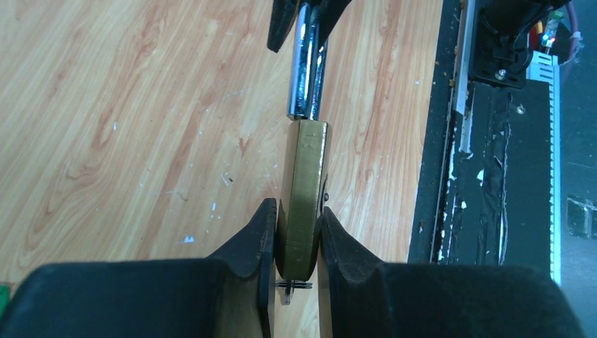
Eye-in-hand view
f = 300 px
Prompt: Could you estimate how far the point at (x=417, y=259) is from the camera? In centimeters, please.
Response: 32.1 centimeters

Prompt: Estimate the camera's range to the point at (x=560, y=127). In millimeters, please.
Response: 372 millimeters

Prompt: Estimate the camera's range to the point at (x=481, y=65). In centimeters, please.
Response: 39.2 centimeters

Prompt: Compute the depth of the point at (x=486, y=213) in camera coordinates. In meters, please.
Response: 0.334 meters

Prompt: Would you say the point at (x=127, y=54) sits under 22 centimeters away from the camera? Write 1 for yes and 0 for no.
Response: 0

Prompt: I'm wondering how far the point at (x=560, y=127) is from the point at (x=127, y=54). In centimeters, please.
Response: 54.5 centimeters

